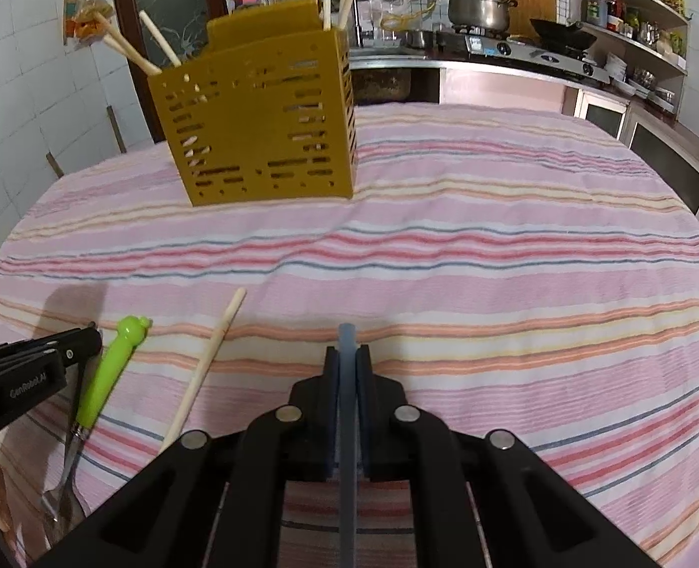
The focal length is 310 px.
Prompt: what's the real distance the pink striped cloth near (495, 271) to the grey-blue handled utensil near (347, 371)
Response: 11.0 centimetres

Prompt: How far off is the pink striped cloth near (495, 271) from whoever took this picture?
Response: 16.7 centimetres

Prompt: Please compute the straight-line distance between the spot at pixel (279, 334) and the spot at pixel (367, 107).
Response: 32.4 centimetres

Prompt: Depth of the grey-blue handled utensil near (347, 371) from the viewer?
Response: 11.0 centimetres

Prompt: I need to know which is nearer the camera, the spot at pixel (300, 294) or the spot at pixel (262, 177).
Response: the spot at pixel (300, 294)

